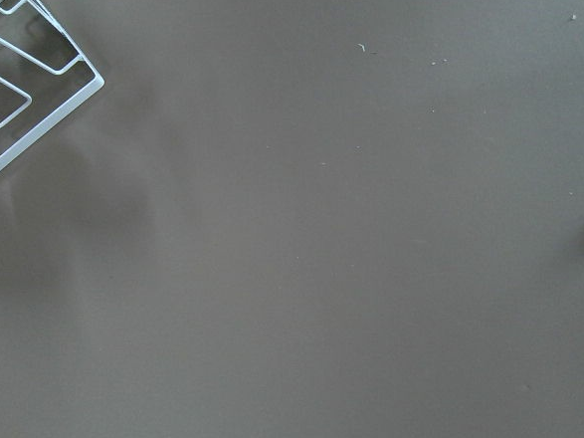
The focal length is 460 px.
Measured from the camera, the point at column 293, row 403 is 36.4 cm away.
The camera sees the point at column 343, row 163 at a depth of 38.6 cm.
Measured in 3D, the distance from the point at column 293, row 403 to the point at column 500, row 402 is 15.9 cm.
From the point at column 530, row 261 to the point at column 440, row 90 it is 15.6 cm.
The point at column 343, row 163 and the point at column 453, row 205 sit about 9.4 cm from each other.
